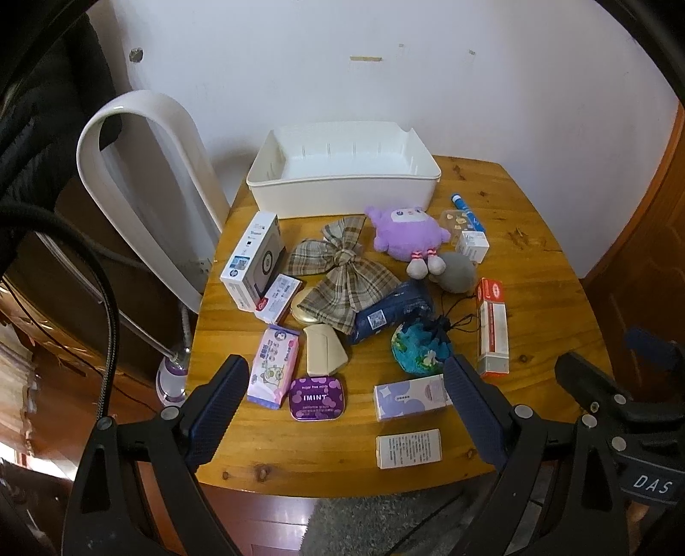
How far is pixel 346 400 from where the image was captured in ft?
0.89

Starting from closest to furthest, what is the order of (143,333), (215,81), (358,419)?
1. (358,419)
2. (215,81)
3. (143,333)

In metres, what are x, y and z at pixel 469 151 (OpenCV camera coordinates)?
(0.330, -0.347, 0.558)

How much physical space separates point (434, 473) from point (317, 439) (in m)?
0.13

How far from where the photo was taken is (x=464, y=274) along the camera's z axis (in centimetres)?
32.8

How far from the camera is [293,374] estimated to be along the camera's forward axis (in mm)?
287

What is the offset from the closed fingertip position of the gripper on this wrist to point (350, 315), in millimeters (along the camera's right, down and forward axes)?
(10, -1, 163)

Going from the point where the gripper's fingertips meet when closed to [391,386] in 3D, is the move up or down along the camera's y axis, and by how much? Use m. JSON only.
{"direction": "down", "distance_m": 0.067}

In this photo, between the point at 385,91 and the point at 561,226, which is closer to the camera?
the point at 385,91

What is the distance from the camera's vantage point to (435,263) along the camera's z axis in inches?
12.61

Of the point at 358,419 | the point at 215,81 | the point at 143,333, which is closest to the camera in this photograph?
the point at 358,419

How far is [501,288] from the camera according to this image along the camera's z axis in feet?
1.04

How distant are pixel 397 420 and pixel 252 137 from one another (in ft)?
2.06

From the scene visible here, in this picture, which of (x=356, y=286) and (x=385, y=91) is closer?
(x=356, y=286)

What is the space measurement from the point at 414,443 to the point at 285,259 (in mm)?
299

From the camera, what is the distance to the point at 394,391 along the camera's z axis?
24.3 cm

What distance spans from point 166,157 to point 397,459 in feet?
2.59

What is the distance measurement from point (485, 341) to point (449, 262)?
0.12 metres

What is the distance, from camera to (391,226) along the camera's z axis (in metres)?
0.34

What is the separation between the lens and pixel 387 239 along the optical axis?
34.1cm

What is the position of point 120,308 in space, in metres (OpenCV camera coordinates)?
(-0.549, 0.059, 0.480)

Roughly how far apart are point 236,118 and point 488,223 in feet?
1.91

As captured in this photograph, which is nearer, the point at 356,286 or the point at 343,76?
the point at 356,286

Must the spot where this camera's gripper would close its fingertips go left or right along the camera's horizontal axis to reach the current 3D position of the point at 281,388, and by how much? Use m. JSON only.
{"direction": "left", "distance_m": 0.065}

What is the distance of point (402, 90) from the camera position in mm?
442

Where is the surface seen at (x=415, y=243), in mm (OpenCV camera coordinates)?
(96, -54, 332)

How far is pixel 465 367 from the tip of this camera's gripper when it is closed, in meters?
0.06
